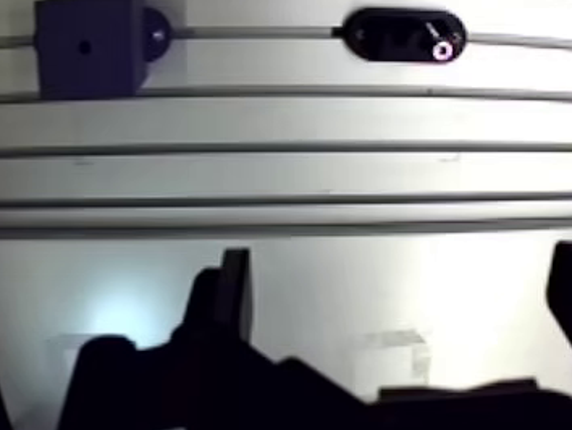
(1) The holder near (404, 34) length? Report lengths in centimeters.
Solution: 11.4 cm.
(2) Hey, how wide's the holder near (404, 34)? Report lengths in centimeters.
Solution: 4.5 cm.
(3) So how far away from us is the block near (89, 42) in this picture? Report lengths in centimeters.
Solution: 42.7 cm.
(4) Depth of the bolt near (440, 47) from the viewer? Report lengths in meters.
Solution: 0.501 m.
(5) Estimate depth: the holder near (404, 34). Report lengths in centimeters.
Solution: 50.0 cm.
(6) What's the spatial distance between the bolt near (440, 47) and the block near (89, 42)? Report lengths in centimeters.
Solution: 28.1 cm.
